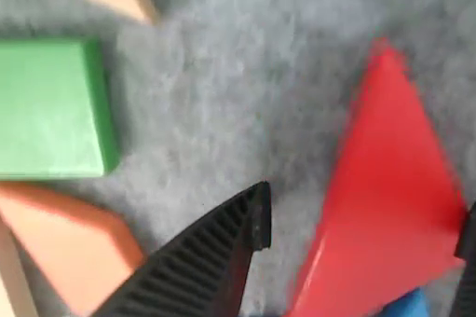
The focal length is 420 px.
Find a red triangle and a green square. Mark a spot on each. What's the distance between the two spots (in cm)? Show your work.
Red triangle: at (393, 212), depth ~ 11.4 cm
Green square: at (54, 130), depth ~ 10.2 cm
Offset in the image plane ~ 8.7 cm
Depth offset = 11.4 - 10.2 = 1.2 cm
Total distance = sqrt(offset in the image plane**2 + depth offset**2) = sqrt(8.7**2 + 1.2**2) = 8.8 cm
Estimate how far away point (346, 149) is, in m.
0.109
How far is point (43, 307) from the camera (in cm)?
13.5
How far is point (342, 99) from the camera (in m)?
0.107
